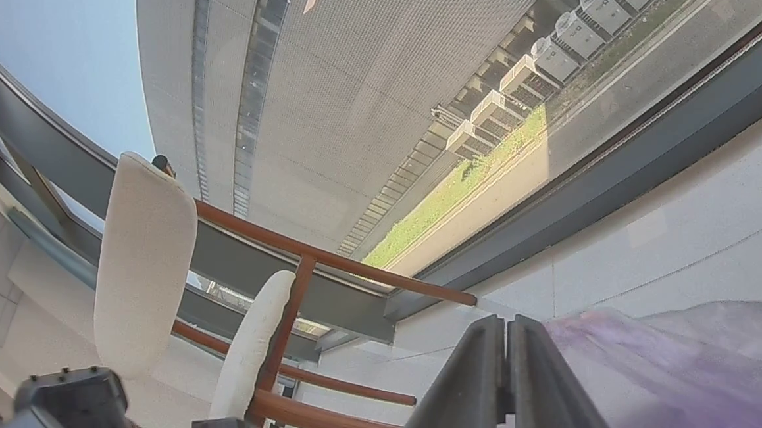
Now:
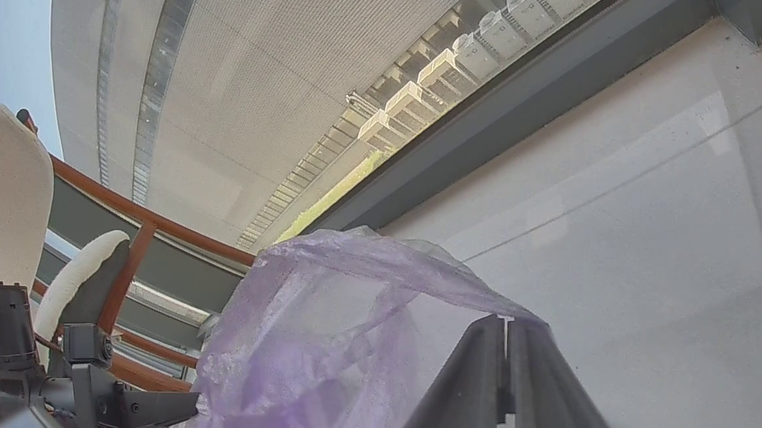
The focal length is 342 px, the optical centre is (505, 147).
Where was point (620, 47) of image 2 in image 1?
out of view
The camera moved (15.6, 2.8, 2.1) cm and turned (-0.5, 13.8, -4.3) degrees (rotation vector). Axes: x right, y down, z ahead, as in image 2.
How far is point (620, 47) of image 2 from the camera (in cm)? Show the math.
Match in image 1: out of view, so can't triangulate
Estimated depth ≈ 37.5 cm
